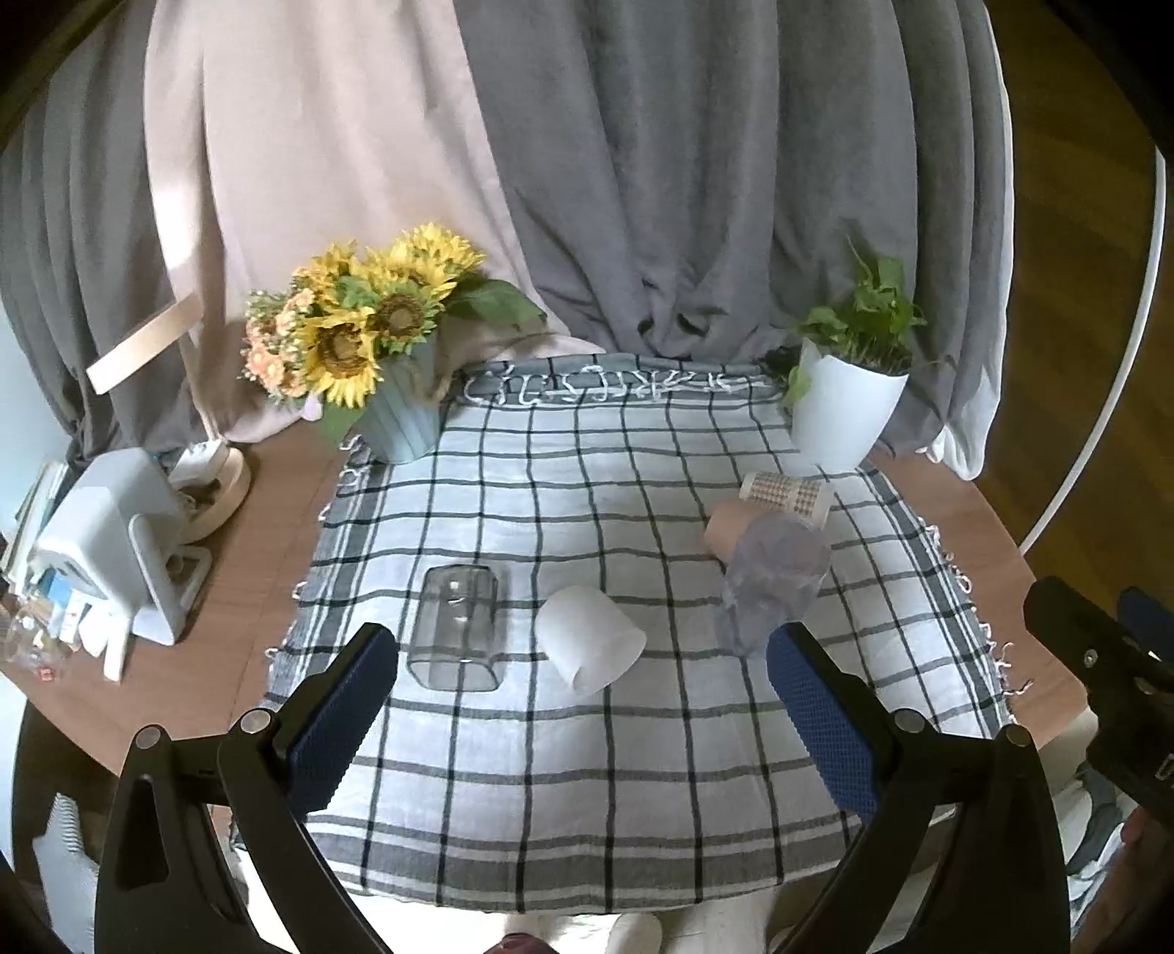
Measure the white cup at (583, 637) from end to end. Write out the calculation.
Actual size ~ 6.6 cm
Opposite edges: (553, 666), (619, 605)
Size in the image = sqrt((619 - 553)**2 + (666 - 605)**2) = 90 px
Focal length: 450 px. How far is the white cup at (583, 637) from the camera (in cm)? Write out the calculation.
Distance = focal length * actual size / size in the image = 450 * 6.6 / 90 = 33.0 cm
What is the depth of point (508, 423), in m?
0.595
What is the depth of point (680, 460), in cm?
53.5
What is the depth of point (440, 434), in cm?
58.2
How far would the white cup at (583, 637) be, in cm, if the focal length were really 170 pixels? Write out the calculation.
Distance = focal length * actual size / size in the image = 170 * 6.6 / 90 = 12.5 cm
